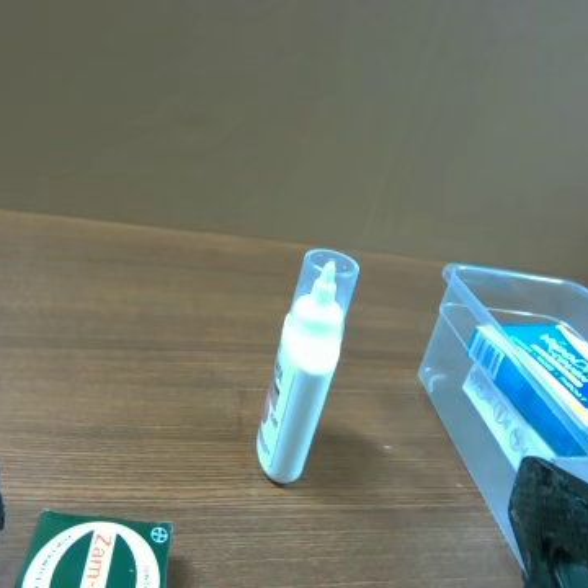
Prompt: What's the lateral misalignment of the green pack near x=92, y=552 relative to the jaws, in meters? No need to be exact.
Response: 0.07 meters to the left

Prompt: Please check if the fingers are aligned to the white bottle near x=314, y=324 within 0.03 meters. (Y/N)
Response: N

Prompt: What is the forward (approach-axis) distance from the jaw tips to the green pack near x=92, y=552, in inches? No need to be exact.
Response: roughly 3 inches

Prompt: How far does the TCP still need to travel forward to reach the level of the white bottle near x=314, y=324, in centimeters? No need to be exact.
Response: roughly 17 centimeters

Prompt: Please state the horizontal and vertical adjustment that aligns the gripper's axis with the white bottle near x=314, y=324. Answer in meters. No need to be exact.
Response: 0.03 meters to the right / 0.06 meters down

